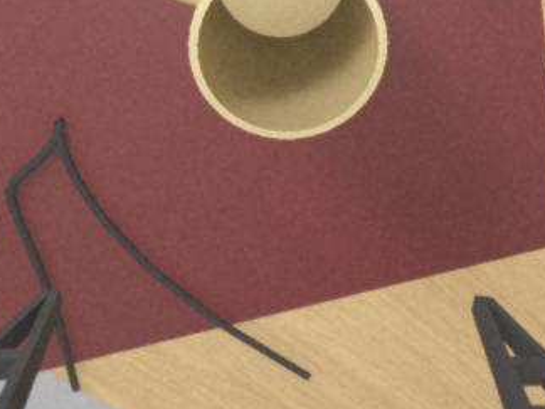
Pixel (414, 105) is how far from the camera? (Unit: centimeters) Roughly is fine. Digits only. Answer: 37
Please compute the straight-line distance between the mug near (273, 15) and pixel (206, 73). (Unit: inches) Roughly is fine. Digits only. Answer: 4
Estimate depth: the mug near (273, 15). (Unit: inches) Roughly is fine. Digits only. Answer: 13
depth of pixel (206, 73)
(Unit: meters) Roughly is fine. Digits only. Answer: 0.25
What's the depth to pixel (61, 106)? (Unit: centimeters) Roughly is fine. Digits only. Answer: 37
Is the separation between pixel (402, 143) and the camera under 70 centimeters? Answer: Yep
